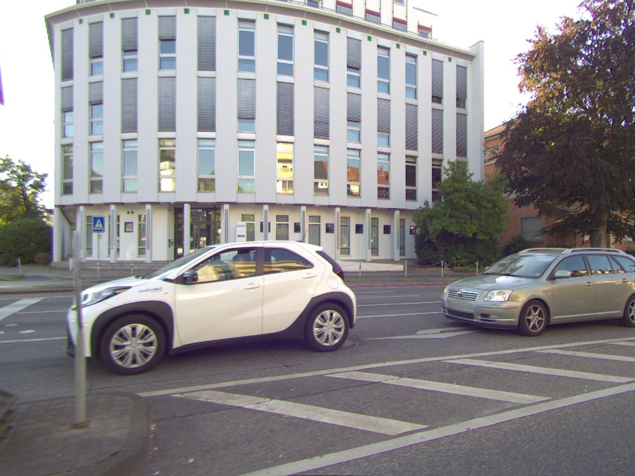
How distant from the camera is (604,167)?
21502mm

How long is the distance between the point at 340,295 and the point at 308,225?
70.7 ft

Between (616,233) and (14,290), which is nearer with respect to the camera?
(14,290)

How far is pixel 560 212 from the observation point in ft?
96.1

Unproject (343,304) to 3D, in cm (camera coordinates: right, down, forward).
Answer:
(37, 93, 565)

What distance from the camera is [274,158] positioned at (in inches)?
970

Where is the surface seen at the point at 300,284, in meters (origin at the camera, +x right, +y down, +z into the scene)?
(-0.23, 0.60, 5.28)

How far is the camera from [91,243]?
26.6m

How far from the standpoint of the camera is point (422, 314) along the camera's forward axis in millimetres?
8490

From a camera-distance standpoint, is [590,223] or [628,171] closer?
[628,171]

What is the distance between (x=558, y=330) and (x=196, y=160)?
21.7 meters

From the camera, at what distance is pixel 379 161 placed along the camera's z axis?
99.7ft

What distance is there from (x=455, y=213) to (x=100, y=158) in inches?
866

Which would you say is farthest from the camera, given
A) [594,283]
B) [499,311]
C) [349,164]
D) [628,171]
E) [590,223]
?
[349,164]

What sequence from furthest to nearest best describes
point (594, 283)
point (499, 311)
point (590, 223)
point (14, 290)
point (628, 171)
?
point (590, 223), point (628, 171), point (14, 290), point (594, 283), point (499, 311)

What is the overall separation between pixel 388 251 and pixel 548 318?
22609mm

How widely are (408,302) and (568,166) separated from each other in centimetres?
1810

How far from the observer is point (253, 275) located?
507 cm

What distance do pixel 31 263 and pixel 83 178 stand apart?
7.00 meters

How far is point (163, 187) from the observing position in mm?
24106

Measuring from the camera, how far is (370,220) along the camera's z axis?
28870 millimetres

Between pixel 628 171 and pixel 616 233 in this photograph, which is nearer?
pixel 628 171

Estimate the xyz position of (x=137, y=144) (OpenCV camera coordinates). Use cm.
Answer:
(-1099, -551, 2419)
